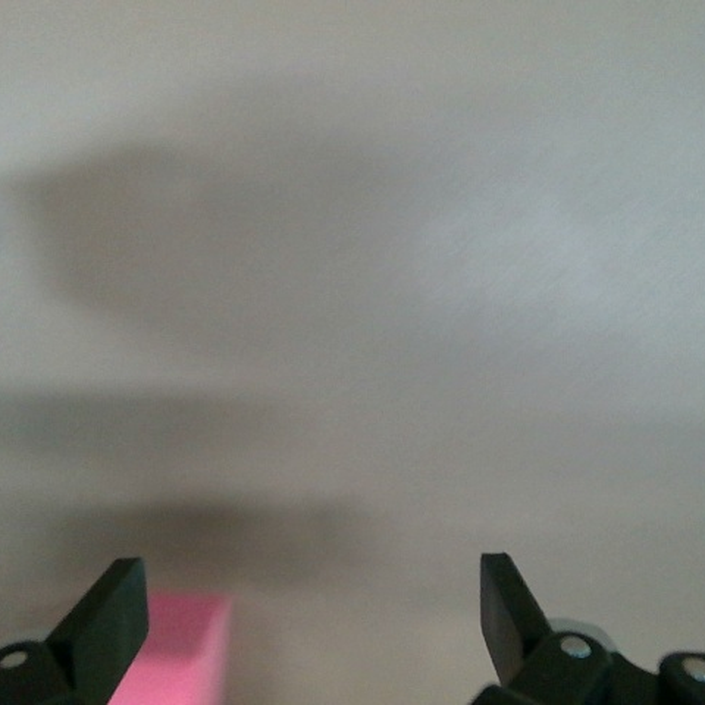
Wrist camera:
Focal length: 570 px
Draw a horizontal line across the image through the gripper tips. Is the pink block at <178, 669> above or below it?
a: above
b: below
b: below
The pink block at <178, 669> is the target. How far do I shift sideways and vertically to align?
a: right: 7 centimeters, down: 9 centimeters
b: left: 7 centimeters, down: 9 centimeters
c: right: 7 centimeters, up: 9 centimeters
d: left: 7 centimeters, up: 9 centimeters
b: left: 7 centimeters, down: 9 centimeters
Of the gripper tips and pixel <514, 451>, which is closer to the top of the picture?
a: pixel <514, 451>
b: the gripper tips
a: pixel <514, 451>
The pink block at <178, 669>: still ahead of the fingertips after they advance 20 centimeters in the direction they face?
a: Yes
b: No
b: No
